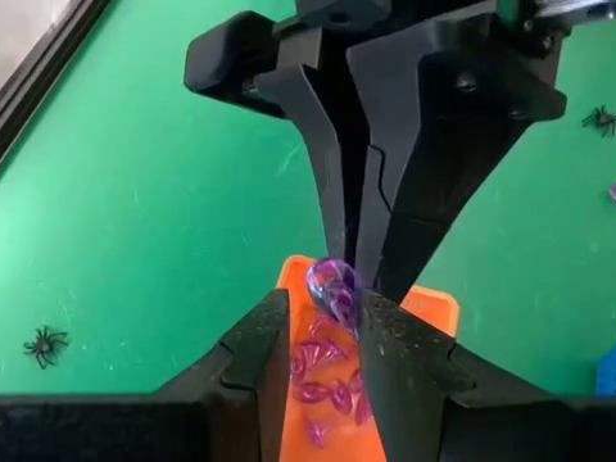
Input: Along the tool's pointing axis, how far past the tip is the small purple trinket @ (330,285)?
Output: 0.4 in
